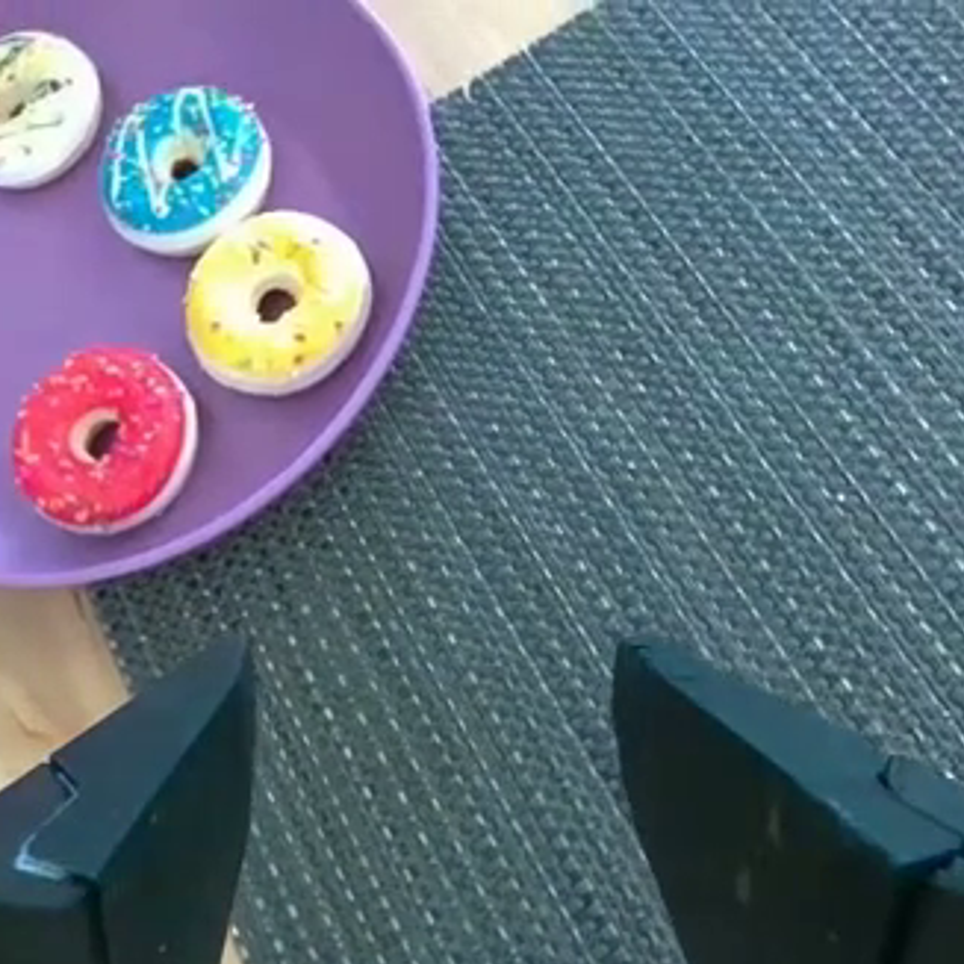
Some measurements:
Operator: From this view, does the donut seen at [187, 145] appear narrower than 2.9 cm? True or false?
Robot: False
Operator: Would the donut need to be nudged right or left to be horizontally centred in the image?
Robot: Right
